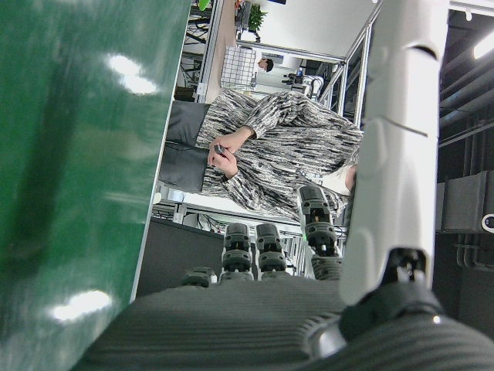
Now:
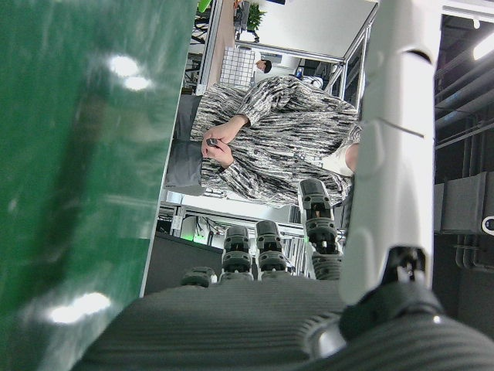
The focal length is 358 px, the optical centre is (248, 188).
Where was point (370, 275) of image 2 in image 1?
moved
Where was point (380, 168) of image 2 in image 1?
moved
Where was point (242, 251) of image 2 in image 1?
moved
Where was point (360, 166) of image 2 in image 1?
moved
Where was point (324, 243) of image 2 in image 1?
moved
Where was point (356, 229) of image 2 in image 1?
moved
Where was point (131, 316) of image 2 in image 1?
on the gripper
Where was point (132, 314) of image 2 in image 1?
on the gripper
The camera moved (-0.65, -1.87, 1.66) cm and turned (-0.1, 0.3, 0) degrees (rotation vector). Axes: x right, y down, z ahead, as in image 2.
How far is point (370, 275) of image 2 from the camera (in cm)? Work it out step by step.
Match in image 1: it moved, so can't triangulate
Depth ≈ 12.6 cm
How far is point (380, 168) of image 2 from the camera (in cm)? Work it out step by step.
Match in image 1: it moved, so can't triangulate
Depth ≈ 13.0 cm
